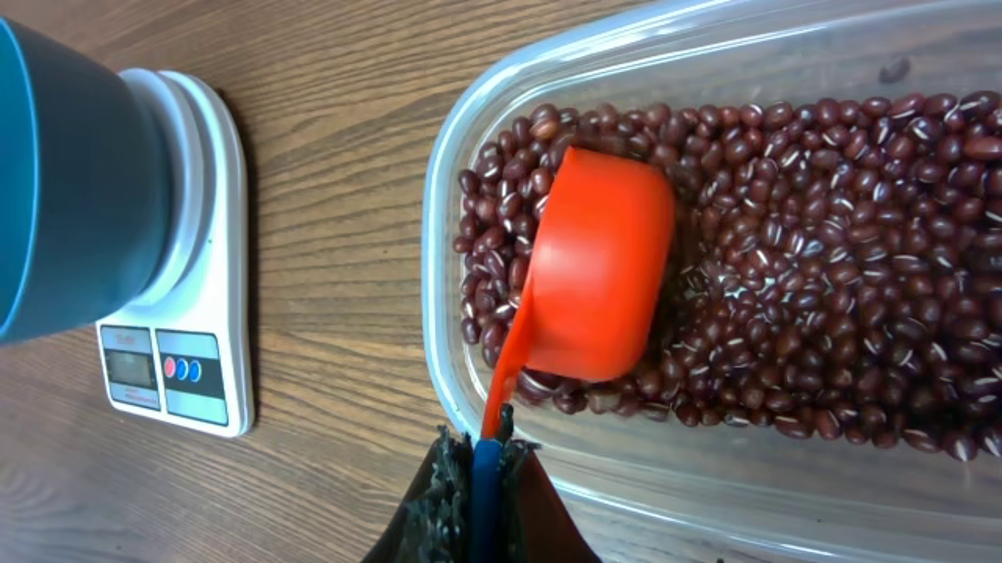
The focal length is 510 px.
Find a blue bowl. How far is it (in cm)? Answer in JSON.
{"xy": [85, 171], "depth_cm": 22.3}
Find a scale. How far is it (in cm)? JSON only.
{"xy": [173, 341], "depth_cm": 30.8}
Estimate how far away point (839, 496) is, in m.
0.157
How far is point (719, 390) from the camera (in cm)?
14.6
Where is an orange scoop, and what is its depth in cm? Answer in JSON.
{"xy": [575, 338], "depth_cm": 12.5}
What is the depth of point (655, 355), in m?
0.151
